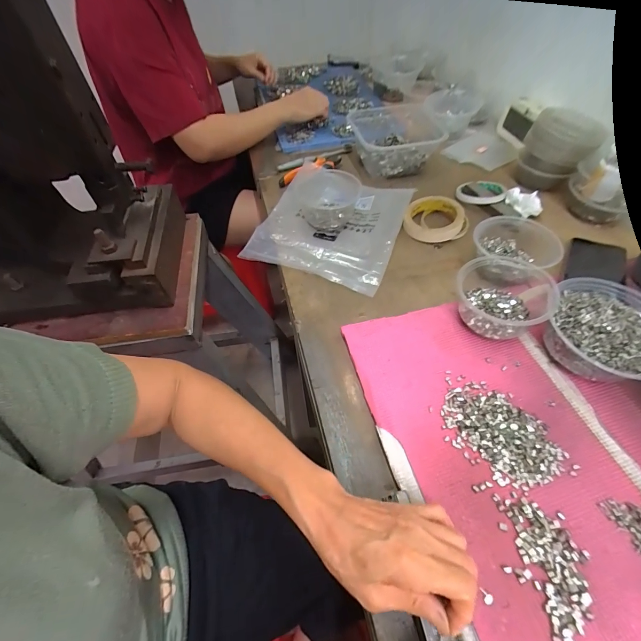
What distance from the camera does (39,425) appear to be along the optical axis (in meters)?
0.205

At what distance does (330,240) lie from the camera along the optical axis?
1.836ft

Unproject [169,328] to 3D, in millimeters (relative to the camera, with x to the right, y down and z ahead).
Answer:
(-237, 13, 507)

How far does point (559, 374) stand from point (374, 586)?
0.321m

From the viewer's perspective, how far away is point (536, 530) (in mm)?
299

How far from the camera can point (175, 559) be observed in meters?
0.369

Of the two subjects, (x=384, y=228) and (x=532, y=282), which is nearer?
(x=532, y=282)

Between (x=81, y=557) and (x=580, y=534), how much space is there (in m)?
0.405

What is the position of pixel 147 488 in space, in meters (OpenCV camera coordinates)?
(-0.238, 0.231, 0.446)

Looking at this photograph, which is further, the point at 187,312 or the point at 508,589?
the point at 187,312

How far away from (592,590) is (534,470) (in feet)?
0.309

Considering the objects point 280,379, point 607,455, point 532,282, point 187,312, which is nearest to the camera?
point 607,455

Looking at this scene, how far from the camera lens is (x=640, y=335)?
351 mm

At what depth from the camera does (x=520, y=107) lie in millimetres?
701

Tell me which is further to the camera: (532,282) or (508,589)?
(532,282)

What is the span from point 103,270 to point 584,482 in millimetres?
634

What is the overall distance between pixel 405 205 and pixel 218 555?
24.14 inches

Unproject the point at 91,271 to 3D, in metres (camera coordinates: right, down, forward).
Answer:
(-0.328, -0.071, 0.464)

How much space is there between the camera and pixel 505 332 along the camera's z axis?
1.337 feet

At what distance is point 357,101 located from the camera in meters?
0.830

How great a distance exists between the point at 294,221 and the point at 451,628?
1.829ft

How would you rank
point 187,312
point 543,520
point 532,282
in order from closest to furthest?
point 543,520 → point 532,282 → point 187,312

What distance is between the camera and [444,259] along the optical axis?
0.544 metres
